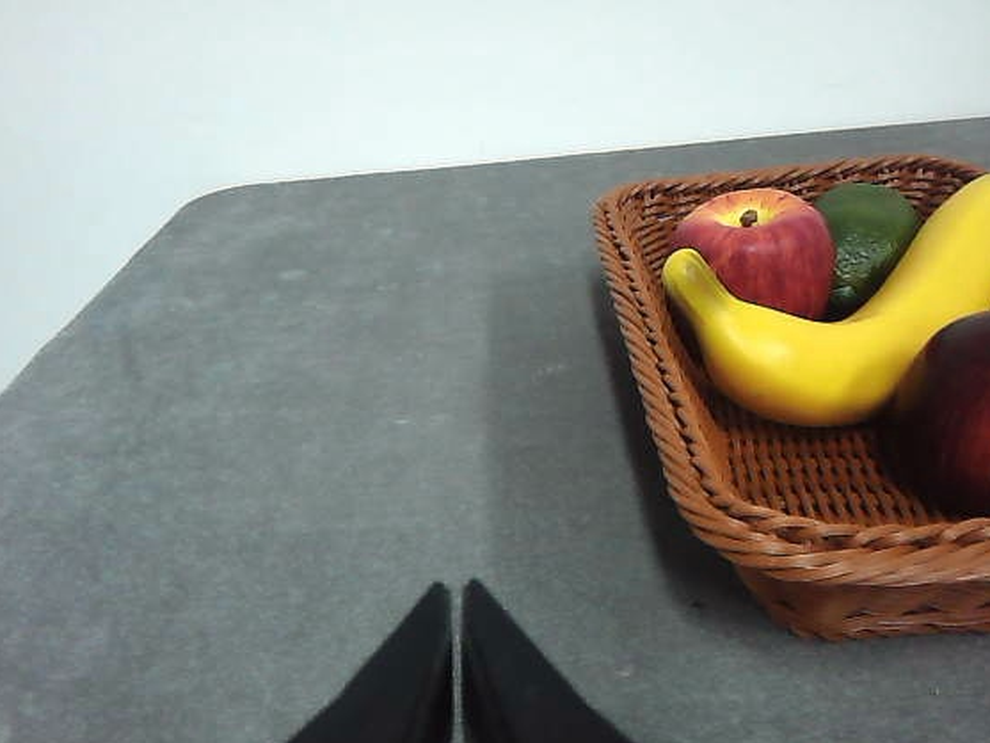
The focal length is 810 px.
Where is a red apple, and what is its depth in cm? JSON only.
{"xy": [754, 249], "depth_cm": 32.4}
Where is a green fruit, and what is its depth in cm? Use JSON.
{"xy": [862, 235], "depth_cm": 36.1}
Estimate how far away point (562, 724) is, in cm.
8.2
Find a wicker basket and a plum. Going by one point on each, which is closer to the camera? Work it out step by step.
Wicker basket: at (711, 463), depth ~ 22.8 cm
Plum: at (964, 413), depth ~ 25.5 cm
Depths: 22.8 < 25.5
Closer to the camera: wicker basket
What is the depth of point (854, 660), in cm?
24.4
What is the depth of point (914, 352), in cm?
30.1
